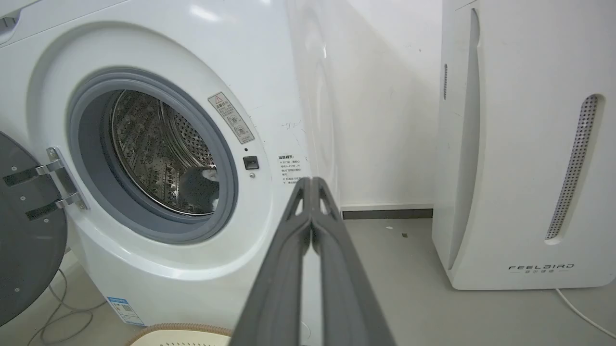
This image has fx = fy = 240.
Give me the depth of point (178, 65). No need to be exact.
Answer: Approximately 13 inches.
So how far away from us is point (481, 56) in this picture? No need to be exact.
Answer: Approximately 16 inches.
which one is more distant point (244, 264) or point (291, 159)
Answer: Point (244, 264).
depth check: point (459, 327) beyond point (315, 48)? (Y/N)
Answer: Y.
what depth is point (563, 105) at
No need to be exact.
Answer: Approximately 15 inches.
What's the spatial distance between point (315, 48) and point (459, 327)? No need to be exact.
Answer: Approximately 28 inches.
